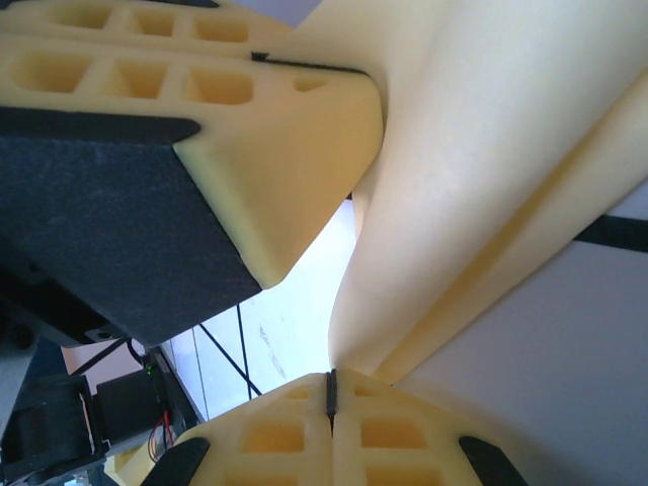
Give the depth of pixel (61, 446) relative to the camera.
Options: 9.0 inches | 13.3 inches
13.3 inches

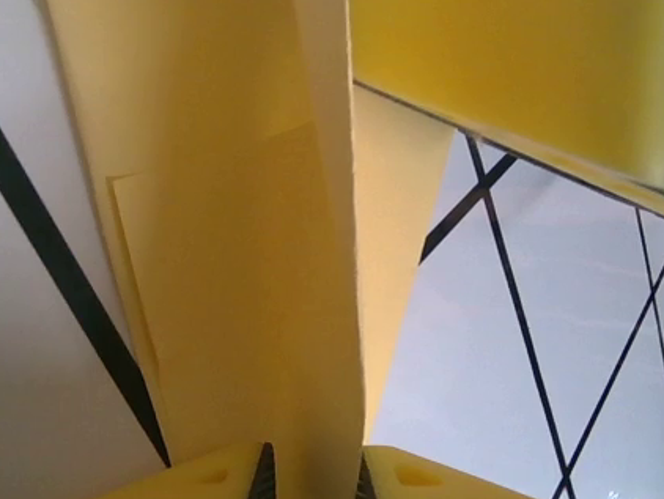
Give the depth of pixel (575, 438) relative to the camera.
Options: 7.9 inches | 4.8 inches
7.9 inches

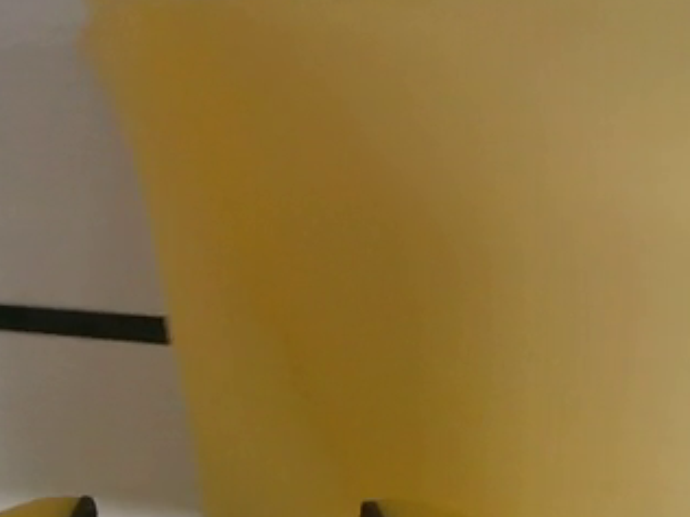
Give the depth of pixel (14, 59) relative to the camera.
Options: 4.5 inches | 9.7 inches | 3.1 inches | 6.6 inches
4.5 inches

